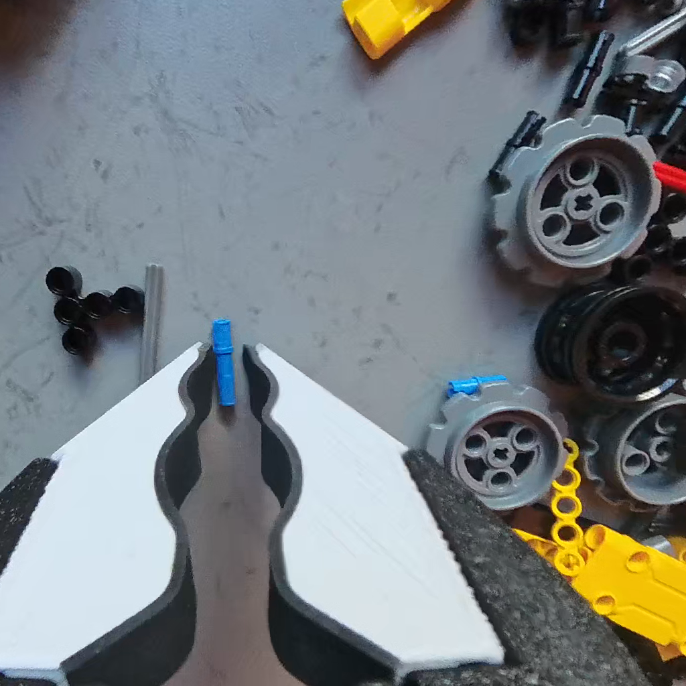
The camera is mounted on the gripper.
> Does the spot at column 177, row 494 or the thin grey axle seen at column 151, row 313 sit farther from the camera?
thin grey axle seen at column 151, row 313
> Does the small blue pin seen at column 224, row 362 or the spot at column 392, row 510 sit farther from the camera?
small blue pin seen at column 224, row 362
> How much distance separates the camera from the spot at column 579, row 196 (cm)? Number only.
15.2
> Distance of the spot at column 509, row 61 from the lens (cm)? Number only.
15.4
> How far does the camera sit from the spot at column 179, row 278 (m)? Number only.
0.146
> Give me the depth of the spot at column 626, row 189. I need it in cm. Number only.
15.3
